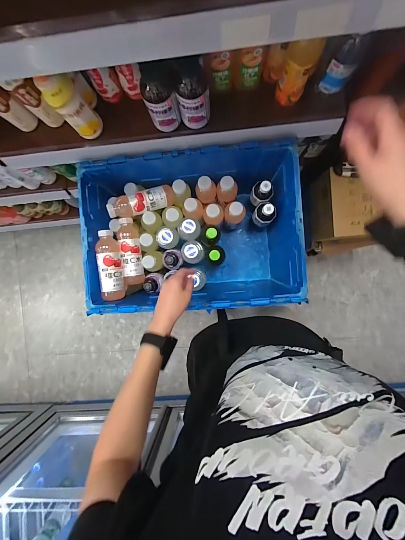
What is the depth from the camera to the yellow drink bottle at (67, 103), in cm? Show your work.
Edge pixels: (46, 76), (94, 139)
Real size across the view ≈ 18.1 cm
Size in the image = √((94 - 46)² + (139 - 76)²) = 79 px
Focal length ≈ 250 px
Depth = focal length × real size / size in the image = 250 × 18.1 / 79 = 57.3 cm
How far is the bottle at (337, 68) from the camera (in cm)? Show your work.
Edge pixels: (361, 36), (323, 93)
Real size across the view ≈ 14.6 cm
Size in the image = √((361 - 323)² + (93 - 36)²) = 69 px
Depth = focal length × real size / size in the image = 250 × 14.6 / 69 = 52.9 cm
